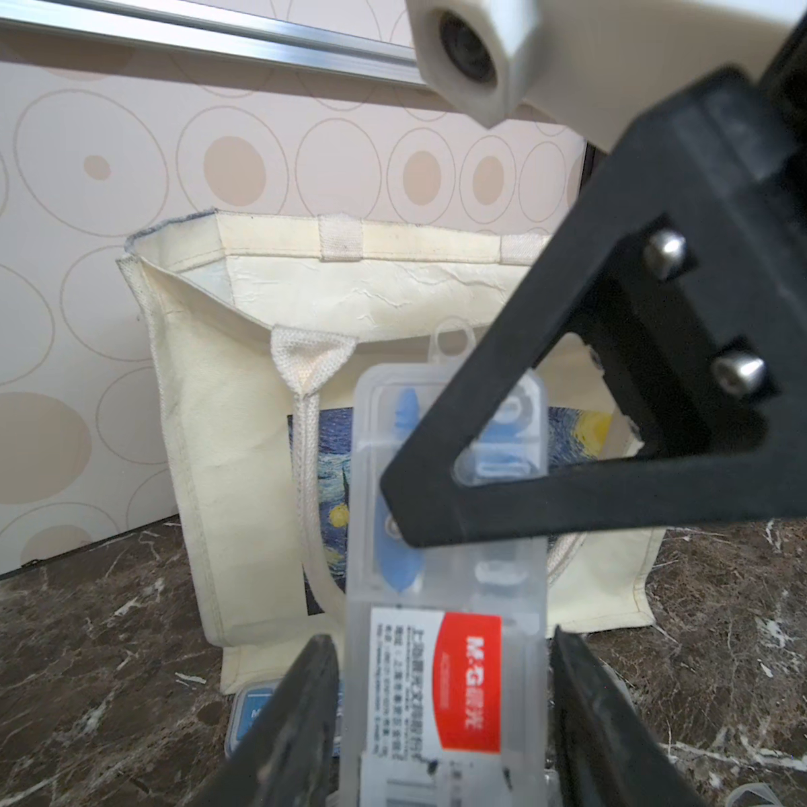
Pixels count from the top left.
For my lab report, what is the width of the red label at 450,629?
Best guess: 1.3 cm.
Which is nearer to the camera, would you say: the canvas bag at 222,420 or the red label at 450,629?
the red label
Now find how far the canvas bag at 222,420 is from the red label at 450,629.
Around 20.0 cm, point to point.
